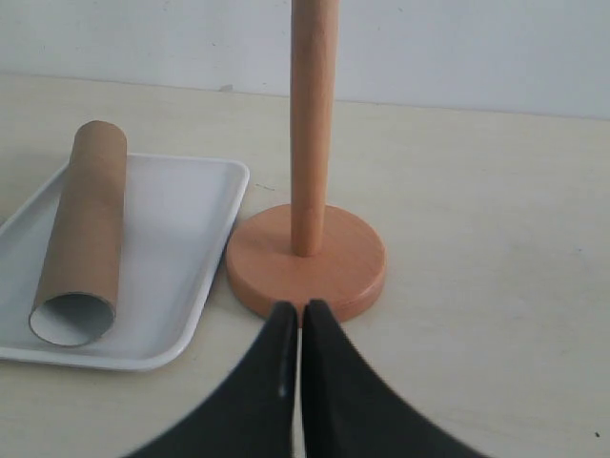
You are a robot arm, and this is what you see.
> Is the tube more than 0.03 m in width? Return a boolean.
true
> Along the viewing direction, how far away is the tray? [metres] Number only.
0.416
